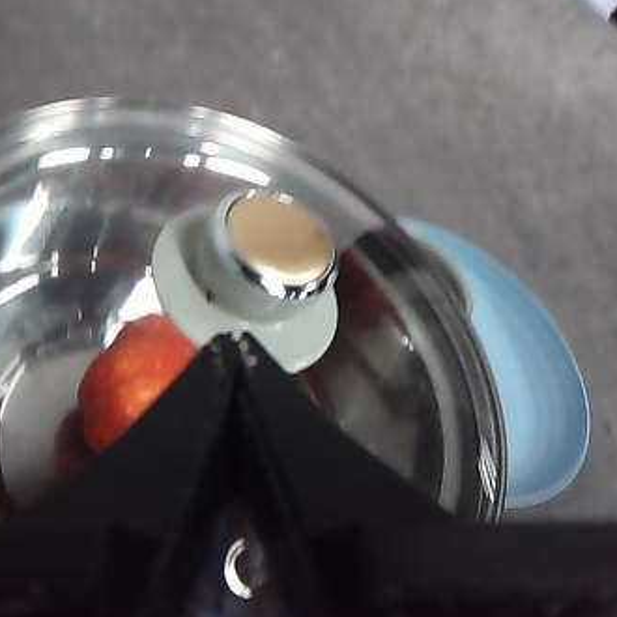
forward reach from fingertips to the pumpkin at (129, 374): 17.4 centimetres.
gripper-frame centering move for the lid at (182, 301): 1.6 centimetres to the left / 5.8 centimetres down.
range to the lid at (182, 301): 27.3 centimetres.
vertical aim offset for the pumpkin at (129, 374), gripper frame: 11.5 centimetres down.
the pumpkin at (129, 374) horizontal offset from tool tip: 4.1 centimetres to the left.
